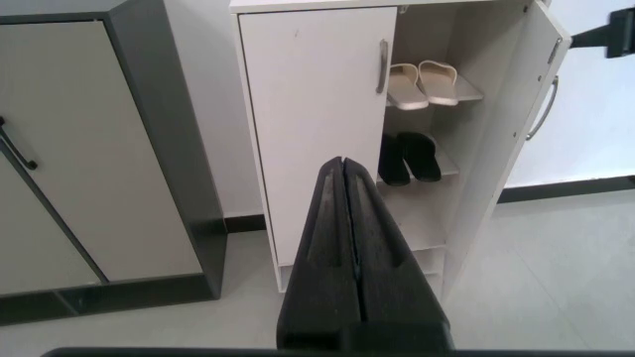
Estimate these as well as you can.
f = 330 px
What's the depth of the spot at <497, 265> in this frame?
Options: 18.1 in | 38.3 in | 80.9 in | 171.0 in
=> 38.3 in
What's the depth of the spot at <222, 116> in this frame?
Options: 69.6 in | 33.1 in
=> 33.1 in
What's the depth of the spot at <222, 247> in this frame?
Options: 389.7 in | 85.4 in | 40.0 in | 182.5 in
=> 40.0 in
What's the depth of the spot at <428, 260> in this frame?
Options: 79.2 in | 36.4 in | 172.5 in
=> 36.4 in
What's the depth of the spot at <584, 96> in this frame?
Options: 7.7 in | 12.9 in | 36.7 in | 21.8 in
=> 36.7 in
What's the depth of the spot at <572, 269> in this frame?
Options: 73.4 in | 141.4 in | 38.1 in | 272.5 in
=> 38.1 in
